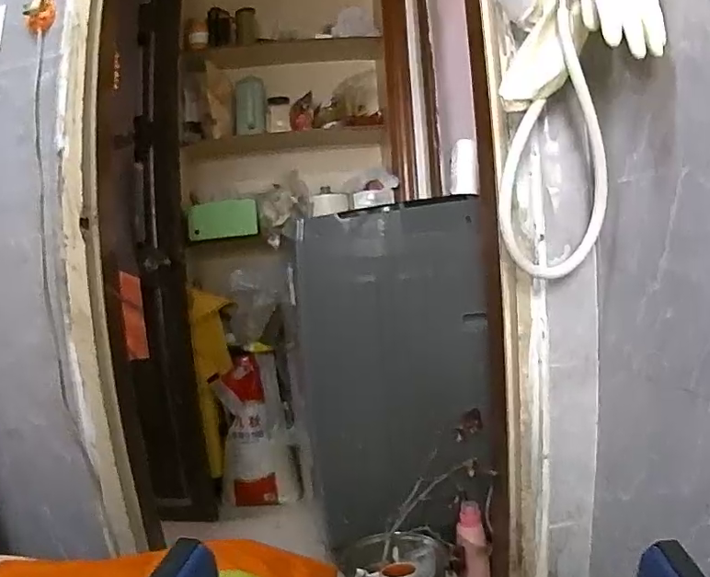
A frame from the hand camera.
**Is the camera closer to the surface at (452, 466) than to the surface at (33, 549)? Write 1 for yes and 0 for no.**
0

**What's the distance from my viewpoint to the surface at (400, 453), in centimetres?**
124.1cm

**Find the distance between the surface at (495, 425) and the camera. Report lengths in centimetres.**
99.5cm

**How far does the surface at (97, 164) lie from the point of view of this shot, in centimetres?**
87.0cm

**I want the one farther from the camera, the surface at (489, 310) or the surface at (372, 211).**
the surface at (372, 211)

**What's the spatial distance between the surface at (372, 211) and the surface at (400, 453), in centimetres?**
54.5cm

